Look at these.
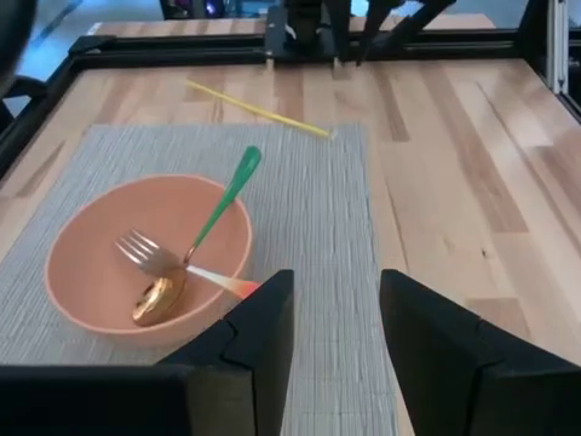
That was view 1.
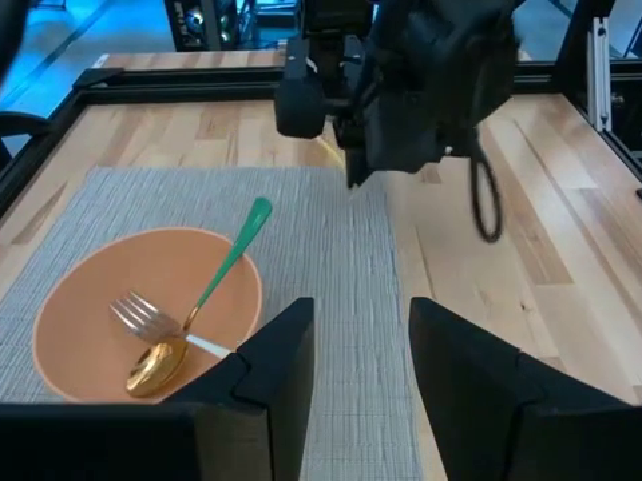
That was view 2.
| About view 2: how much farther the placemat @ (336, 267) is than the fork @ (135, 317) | 3 inches |
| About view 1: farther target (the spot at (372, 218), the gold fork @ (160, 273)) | The spot at (372, 218) |
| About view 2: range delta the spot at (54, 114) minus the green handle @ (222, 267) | 11 inches |
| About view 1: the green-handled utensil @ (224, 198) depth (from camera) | 13 inches |
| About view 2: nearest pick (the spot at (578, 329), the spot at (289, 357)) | The spot at (289, 357) |
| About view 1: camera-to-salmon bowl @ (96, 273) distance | 12 inches |
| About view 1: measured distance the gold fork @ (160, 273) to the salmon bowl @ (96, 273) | 2 inches |
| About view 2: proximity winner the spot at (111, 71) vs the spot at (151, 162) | The spot at (151, 162) |
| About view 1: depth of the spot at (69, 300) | 11 inches |
